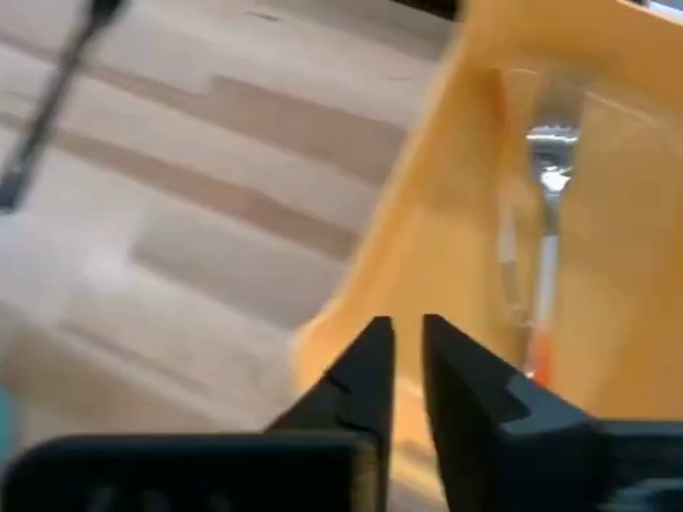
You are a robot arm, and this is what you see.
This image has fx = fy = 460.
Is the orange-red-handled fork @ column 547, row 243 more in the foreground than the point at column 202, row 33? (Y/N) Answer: Y.
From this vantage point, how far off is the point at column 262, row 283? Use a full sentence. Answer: The point at column 262, row 283 lies at roughly 10 inches from the camera.
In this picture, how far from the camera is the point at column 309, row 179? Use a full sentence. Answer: Looking through the camera, the point at column 309, row 179 is about 10 inches away.
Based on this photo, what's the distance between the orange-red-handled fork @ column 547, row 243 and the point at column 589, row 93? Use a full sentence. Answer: The segment joining the orange-red-handled fork @ column 547, row 243 and the point at column 589, row 93 has a length of 3 inches.
